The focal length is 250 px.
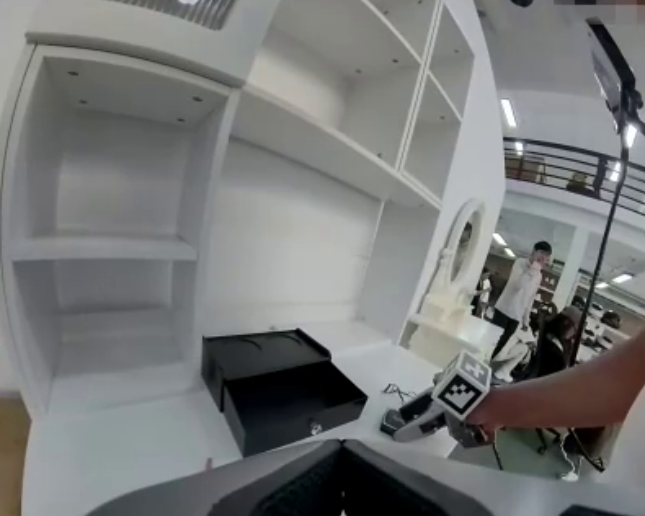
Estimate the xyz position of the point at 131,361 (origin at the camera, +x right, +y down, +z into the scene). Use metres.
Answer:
(-0.387, 0.183, 0.398)

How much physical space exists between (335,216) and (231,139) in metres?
0.391

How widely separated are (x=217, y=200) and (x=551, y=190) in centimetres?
451.0

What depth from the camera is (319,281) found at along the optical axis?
84.2cm

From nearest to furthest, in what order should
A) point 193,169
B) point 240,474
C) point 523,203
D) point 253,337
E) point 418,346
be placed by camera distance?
1. point 240,474
2. point 193,169
3. point 253,337
4. point 418,346
5. point 523,203

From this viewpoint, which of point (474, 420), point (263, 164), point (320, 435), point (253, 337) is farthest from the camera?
point (263, 164)

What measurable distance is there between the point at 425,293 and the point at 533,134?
14.050 feet

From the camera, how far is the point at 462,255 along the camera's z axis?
1.729 meters

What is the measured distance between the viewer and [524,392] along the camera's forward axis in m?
0.257

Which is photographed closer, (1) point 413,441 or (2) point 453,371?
(2) point 453,371

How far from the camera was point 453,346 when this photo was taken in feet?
3.811

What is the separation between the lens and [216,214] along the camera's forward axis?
0.592 m

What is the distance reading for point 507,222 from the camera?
378.9cm

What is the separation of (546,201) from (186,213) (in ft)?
15.098

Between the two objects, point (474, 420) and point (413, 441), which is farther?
point (413, 441)

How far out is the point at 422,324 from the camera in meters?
1.316

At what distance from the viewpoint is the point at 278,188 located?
682mm

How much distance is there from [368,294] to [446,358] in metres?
0.666

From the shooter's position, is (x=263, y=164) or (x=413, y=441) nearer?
(x=413, y=441)

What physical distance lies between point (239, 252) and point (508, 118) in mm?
5305

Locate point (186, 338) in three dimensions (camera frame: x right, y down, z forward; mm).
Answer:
(-249, 136, 403)

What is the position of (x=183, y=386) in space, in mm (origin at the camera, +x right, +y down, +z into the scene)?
(-260, 220, 380)

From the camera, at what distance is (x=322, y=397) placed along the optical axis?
44.4 cm
